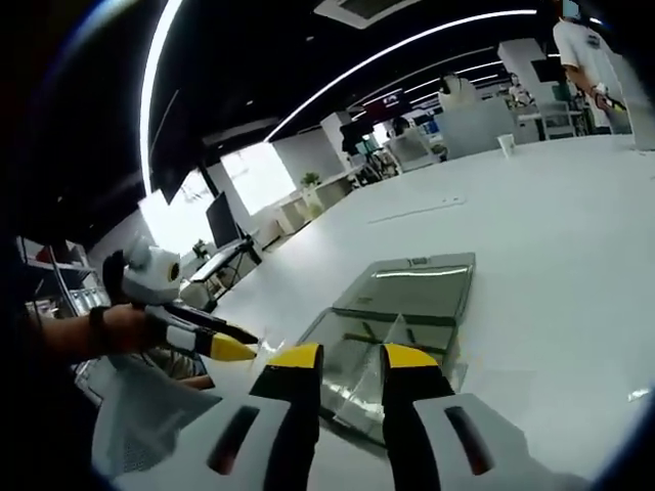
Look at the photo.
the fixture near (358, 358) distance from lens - 0.7 ft
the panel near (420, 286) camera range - 0.8 ft
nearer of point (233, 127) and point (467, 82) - point (467, 82)
